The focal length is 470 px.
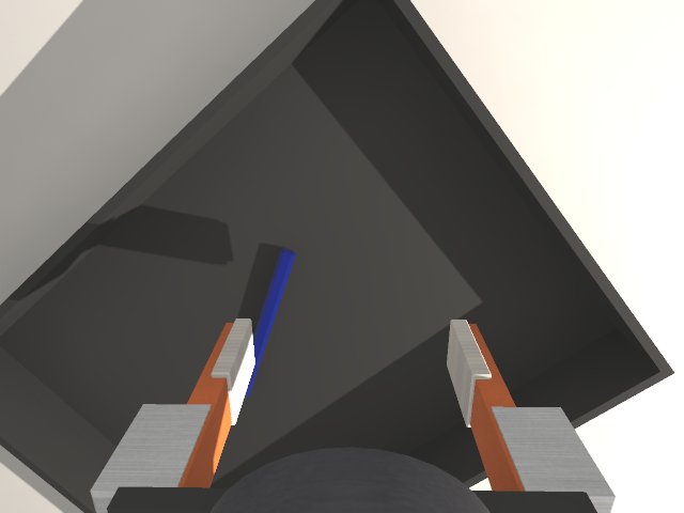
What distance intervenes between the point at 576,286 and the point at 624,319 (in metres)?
0.035

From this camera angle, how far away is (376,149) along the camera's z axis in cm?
19.4

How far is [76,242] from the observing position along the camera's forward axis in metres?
0.177

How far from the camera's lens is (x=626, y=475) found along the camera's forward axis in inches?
9.62

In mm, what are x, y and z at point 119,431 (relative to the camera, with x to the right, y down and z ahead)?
(-117, 92, 250)

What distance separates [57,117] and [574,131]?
0.213 meters

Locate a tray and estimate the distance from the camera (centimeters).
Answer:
[362, 282], 21.4 centimeters

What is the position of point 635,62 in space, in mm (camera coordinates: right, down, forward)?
(112, -74, 181)

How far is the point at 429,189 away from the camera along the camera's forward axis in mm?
198

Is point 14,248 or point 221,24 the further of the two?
point 14,248

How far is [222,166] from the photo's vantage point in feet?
0.655

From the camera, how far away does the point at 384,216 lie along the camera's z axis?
0.666ft

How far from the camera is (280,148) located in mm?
196

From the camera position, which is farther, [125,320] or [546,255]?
[125,320]

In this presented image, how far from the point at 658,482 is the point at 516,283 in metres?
0.140

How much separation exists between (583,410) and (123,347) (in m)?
0.209

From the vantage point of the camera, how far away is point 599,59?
0.593 ft

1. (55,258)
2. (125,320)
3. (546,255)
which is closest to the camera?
(55,258)
